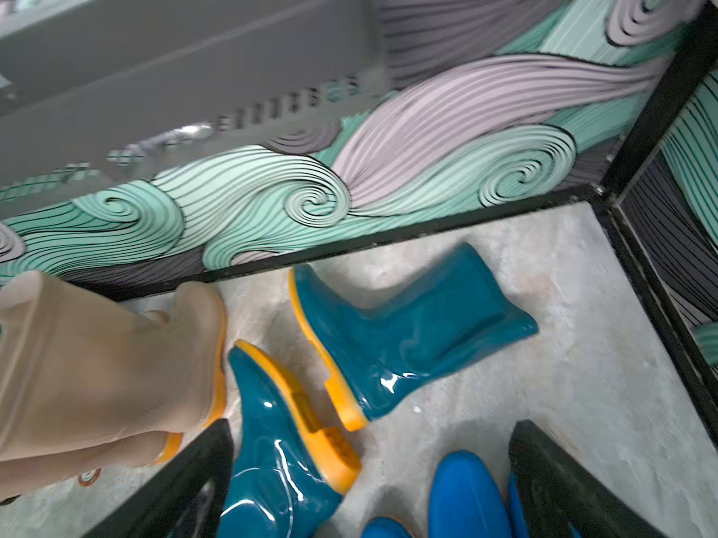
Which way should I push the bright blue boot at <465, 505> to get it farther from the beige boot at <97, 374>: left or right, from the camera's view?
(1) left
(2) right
(2)
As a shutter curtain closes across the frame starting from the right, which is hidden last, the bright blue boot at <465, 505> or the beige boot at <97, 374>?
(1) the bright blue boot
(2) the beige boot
(2)
